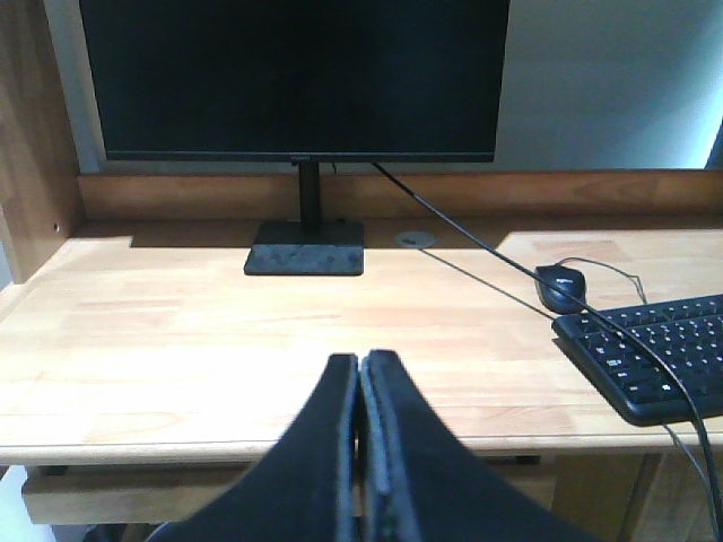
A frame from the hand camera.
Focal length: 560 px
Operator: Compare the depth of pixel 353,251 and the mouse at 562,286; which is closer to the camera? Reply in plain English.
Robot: The mouse at 562,286 is closest.
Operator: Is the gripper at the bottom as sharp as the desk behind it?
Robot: No, the dark gripper at the bottom looks blurrier than the desk.
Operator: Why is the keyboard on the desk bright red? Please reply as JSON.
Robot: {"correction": "The keyboard is black, not bright red."}
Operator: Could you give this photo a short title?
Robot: Wooden desk with computer gear
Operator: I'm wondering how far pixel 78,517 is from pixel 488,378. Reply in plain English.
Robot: approx 44.5 centimetres
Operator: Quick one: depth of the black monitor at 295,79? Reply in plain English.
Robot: That's 74.0 centimetres.
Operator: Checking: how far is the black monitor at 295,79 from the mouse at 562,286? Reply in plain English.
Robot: roughly 44.4 centimetres
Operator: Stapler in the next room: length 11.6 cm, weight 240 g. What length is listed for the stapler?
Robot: The stapler's listed length is 11.6 cm.
